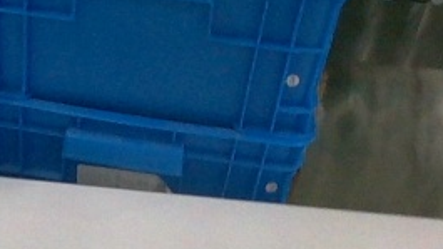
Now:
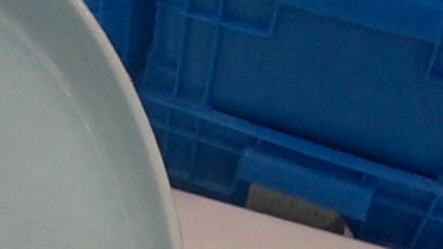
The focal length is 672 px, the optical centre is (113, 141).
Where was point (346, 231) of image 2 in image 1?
[168, 189]
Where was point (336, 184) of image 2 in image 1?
[152, 147]
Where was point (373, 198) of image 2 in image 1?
[185, 154]
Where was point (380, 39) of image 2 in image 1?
[166, 9]
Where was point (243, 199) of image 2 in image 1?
[73, 177]
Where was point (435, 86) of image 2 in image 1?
[217, 44]
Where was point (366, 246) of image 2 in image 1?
[187, 199]
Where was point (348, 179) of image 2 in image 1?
[161, 141]
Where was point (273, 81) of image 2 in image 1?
[82, 60]
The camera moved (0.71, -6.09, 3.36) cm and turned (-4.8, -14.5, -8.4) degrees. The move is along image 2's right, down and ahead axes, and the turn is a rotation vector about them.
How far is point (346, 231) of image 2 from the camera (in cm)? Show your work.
Match in image 1: (168, 189)
Lens distortion: small
Without the rotation = (168, 189) rotated by (4.8, 14.5, 8.4) degrees = (342, 154)
Parallax in y = 154 - 231 = -77 px
Pixels from centre = 154 - 141 = 13 px
Depth = (focal length * move down - pixels from centre * move ahead) / parallax = (672 * (-6.09) - 13 * 3.36) / (-77) = (-4092.48 - 43.68) / (-77) = -4136.16 / (-77) = 53.7 cm
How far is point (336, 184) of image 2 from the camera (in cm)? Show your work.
Match in image 1: (152, 147)
Lens distortion: small
Without the rotation = (152, 147) rotated by (4.8, 14.5, 8.4) degrees = (332, 108)
Parallax in y = 108 - 184 = -76 px
Pixels from centre = 108 - 141 = -33 px
Depth = (focal length * move down - pixels from centre * move ahead) / parallax = (672 * (-6.09) - (-33) * 3.36) / (-76) = (-4092.48 - (-110.88)) / (-76) = -3981.6 / (-76) = 52.4 cm
